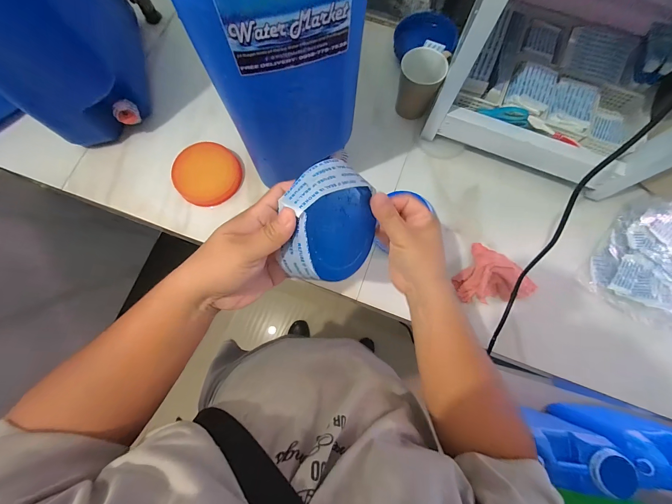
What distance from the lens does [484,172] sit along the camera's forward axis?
554mm

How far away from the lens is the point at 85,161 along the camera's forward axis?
55.7 cm

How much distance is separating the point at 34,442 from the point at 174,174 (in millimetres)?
420

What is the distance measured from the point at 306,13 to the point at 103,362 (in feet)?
1.15

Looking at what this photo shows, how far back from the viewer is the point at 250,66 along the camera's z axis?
263 millimetres

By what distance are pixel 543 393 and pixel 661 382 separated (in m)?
0.83

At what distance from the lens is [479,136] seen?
1.713ft

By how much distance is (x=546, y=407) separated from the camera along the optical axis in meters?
1.16

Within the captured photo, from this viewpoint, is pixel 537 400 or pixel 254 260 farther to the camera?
pixel 537 400

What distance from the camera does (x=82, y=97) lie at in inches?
19.13

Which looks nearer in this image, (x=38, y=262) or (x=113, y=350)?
(x=113, y=350)

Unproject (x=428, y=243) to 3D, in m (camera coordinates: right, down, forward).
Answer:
(0.105, -0.009, 0.324)

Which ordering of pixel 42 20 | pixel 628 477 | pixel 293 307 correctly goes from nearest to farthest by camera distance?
1. pixel 42 20
2. pixel 628 477
3. pixel 293 307

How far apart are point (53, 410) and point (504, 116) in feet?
2.25

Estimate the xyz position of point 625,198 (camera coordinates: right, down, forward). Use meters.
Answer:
(0.545, -0.101, 0.534)

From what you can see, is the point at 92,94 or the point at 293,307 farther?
the point at 293,307

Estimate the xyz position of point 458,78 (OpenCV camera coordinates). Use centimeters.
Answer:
(18.4, -25.8, 42.3)

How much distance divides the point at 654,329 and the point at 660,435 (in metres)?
0.78

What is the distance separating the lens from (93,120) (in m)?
0.52

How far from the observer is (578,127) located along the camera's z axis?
47.4 centimetres

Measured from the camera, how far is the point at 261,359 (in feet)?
1.30

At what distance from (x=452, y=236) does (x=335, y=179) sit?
34.0 cm

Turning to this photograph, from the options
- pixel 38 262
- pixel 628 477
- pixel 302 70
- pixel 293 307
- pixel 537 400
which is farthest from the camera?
pixel 293 307
